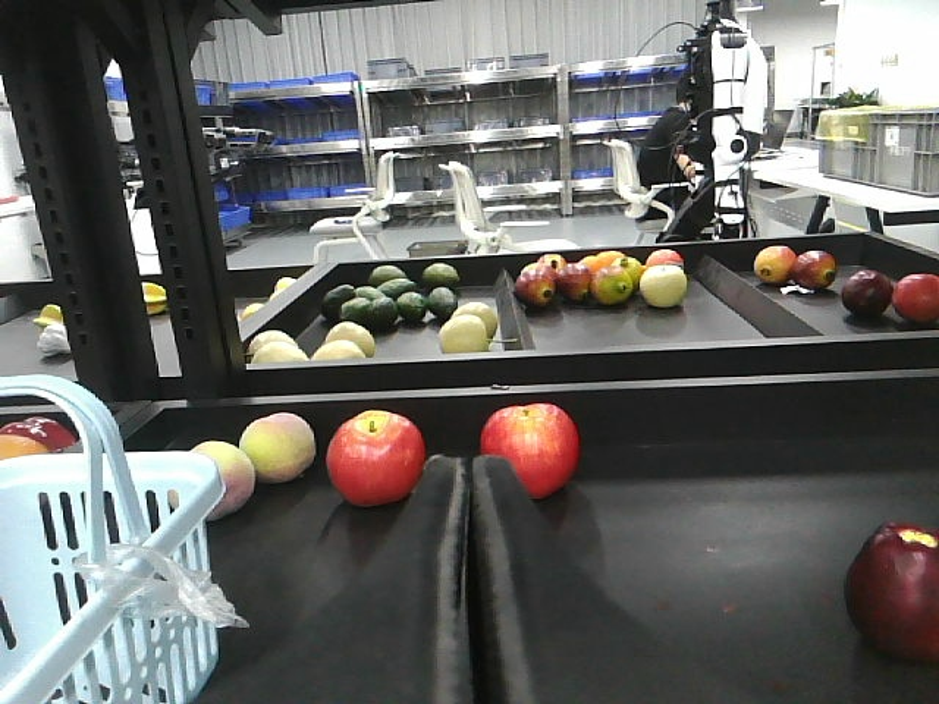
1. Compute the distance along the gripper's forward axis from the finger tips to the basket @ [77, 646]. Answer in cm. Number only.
17
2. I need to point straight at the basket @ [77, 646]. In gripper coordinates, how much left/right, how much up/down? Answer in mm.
left: 178, down: 187
